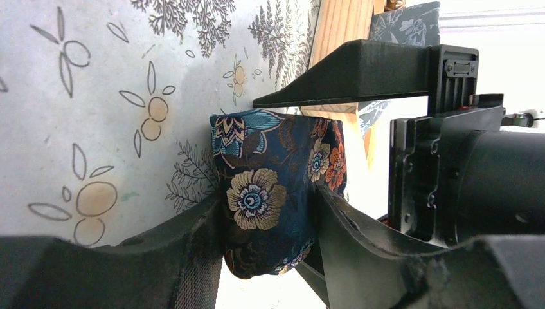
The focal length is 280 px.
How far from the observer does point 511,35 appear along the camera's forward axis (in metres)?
0.64

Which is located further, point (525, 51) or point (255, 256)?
point (525, 51)

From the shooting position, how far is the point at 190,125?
0.12 meters

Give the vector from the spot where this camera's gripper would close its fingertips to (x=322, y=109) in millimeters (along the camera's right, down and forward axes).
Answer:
(42, -60, 93)

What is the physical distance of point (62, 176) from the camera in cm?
7.4

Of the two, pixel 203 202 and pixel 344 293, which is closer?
pixel 344 293

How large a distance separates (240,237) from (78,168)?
6.5 centimetres

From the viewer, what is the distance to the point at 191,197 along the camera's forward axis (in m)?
0.13

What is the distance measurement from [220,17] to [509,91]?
29.18 inches

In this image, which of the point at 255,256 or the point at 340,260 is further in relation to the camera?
the point at 255,256

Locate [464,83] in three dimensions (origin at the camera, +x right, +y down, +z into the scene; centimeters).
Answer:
(10.4, -4.1, 15.1)

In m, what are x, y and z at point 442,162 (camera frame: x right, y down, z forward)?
(0.065, 0.002, 0.107)

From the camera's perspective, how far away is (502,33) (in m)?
0.65

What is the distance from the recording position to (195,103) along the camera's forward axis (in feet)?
0.40

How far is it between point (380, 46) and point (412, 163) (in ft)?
0.16

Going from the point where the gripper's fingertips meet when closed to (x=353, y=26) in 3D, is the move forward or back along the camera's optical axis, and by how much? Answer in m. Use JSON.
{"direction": "forward", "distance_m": 0.100}

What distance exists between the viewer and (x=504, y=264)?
0.03 m

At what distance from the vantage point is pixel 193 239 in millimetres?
82

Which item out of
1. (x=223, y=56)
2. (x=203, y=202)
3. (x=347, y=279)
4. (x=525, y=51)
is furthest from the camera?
(x=525, y=51)

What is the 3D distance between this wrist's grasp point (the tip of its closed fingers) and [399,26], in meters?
0.19

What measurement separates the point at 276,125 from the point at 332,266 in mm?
60

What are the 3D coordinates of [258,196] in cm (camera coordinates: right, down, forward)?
(-0.7, 1.6, 11.7)

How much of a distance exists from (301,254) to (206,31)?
0.11 m

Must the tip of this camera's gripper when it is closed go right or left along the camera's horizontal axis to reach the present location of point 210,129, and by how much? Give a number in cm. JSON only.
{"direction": "left", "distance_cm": 3.0}

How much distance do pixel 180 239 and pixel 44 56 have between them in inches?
2.23

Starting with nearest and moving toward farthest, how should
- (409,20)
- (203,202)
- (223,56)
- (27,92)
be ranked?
(27,92) → (203,202) → (223,56) → (409,20)

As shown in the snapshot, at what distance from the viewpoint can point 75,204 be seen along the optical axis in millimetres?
78
